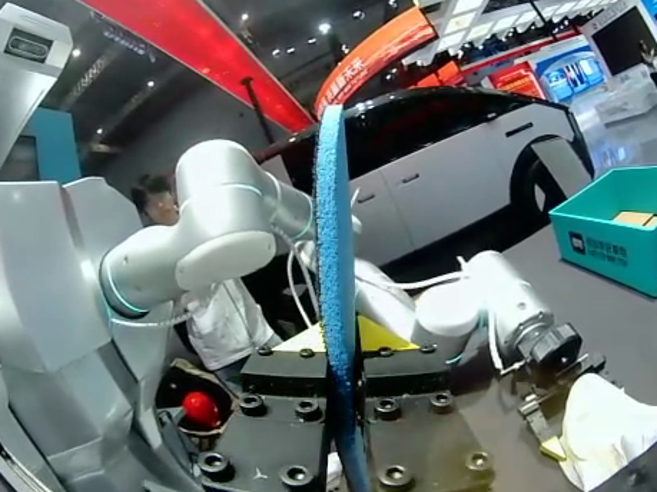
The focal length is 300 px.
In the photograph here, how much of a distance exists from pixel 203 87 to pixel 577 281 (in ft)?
24.254

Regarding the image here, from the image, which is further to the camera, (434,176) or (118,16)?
(118,16)

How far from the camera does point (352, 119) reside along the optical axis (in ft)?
8.358

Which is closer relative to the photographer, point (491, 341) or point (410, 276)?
point (491, 341)

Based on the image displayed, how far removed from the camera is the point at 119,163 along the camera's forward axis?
243.82 inches

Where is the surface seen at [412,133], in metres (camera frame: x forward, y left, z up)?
(2.490, -0.750, 0.988)

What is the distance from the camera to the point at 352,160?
2620 millimetres

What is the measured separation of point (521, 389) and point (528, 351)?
0.128 m

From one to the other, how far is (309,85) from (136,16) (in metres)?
4.580

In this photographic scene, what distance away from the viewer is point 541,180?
7.569 ft

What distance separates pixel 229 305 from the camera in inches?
49.99

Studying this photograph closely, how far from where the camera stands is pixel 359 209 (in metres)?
2.604

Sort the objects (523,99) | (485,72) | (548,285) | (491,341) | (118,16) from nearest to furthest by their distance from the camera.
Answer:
(491,341), (548,285), (523,99), (118,16), (485,72)

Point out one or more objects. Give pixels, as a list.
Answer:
- insole (331, 236)

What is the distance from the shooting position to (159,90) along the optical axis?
543.7cm

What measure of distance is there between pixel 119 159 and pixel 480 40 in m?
9.729

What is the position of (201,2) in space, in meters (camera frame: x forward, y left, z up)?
(3.744, 2.375, 4.225)

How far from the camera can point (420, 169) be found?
97.12 inches
